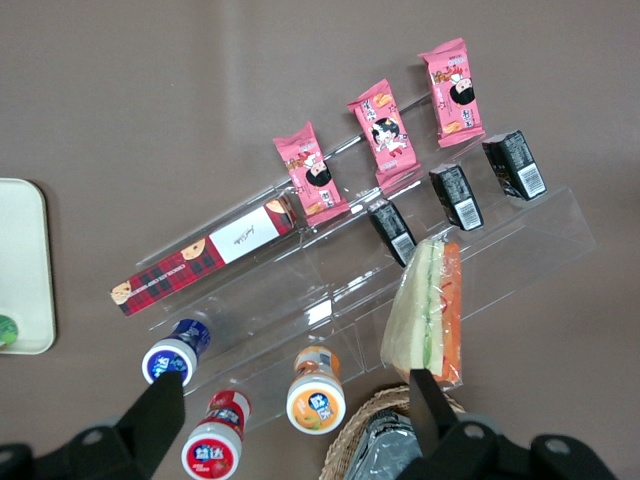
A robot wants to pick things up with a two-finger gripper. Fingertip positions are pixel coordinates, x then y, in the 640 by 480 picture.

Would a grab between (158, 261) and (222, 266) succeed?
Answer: No

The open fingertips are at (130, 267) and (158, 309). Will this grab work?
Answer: No

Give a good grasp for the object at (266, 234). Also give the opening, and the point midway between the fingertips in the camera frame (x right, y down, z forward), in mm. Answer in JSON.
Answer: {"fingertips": [[194, 231], [220, 275]], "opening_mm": 63, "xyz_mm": [-146, 16, 483]}

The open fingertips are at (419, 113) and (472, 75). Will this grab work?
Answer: Yes

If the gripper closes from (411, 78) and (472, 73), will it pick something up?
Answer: Yes

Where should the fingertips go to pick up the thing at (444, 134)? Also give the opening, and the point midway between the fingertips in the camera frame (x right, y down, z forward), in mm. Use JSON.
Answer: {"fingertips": [[413, 106], [479, 90]], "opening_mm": 87, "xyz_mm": [158, -183, 494]}

